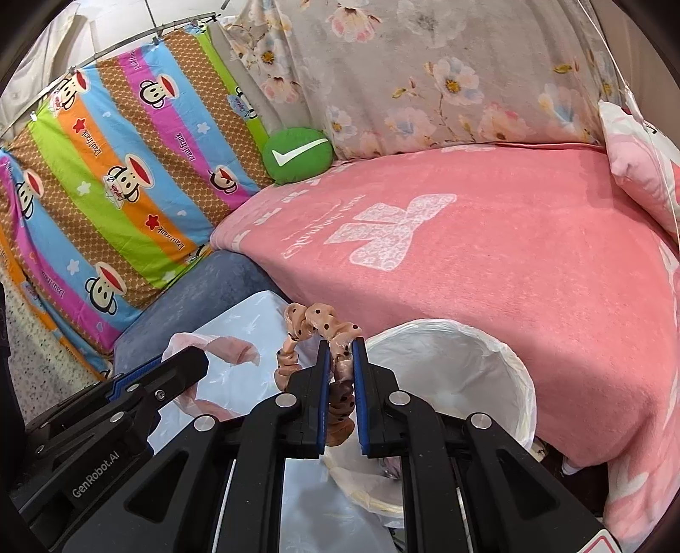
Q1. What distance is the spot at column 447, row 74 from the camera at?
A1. 56.3 centimetres

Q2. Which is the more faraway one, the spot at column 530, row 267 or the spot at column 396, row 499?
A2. the spot at column 530, row 267

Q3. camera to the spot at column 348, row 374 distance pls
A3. 11.1 centimetres

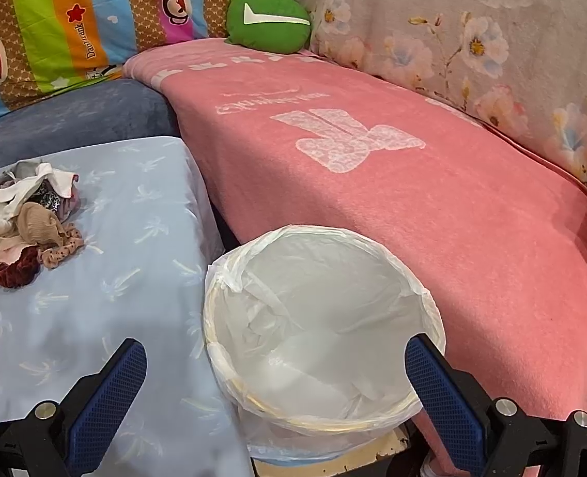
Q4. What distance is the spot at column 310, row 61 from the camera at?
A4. 104.8 centimetres

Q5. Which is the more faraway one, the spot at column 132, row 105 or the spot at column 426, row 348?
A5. the spot at column 132, row 105

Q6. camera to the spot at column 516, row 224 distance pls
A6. 43.2 centimetres

